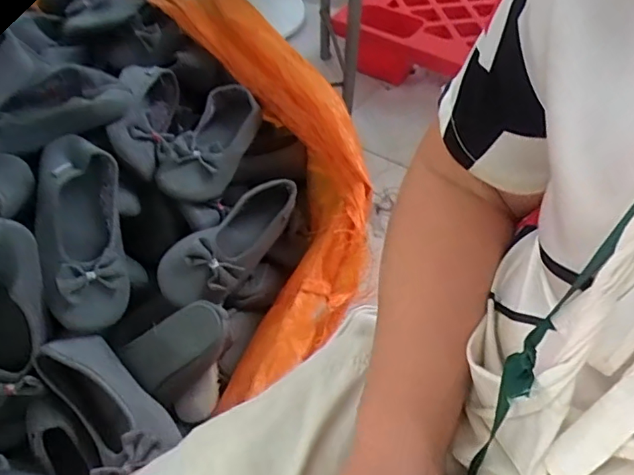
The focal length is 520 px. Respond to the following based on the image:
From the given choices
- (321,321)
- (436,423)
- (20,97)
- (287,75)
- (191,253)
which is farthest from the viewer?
(287,75)

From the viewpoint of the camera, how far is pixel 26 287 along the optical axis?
564mm

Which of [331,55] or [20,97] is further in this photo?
[331,55]

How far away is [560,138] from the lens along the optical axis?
0.197 m

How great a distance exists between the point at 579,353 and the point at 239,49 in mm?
795

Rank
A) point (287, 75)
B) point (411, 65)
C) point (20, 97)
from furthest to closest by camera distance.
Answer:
point (411, 65) > point (287, 75) > point (20, 97)

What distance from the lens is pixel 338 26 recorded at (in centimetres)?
128.2

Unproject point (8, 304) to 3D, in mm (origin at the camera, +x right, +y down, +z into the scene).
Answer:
(-333, 73, 557)

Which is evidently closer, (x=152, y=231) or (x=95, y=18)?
(x=152, y=231)

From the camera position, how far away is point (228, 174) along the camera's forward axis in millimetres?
755

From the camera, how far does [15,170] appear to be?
2.047ft

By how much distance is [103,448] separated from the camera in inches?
22.25

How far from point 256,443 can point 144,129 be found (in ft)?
1.770

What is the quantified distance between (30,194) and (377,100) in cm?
92.4

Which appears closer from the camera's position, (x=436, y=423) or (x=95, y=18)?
(x=436, y=423)

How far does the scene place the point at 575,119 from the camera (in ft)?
0.624

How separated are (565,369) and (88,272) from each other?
55.0 cm

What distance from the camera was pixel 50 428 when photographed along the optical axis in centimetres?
57.1

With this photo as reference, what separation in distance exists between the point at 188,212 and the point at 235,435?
1.468 feet

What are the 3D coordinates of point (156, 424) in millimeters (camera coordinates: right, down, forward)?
(-174, 203, 560)

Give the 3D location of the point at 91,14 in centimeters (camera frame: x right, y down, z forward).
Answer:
(-40.9, -40.3, 93.8)

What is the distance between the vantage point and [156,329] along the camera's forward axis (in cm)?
63.7

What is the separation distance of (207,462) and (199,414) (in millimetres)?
346
